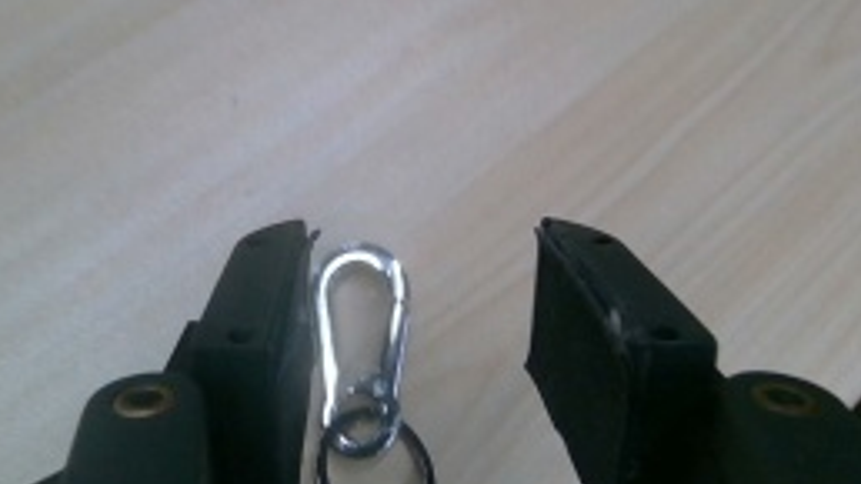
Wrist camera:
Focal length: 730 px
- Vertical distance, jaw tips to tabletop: 0.062 m.
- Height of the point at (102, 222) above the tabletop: 0.000 m.
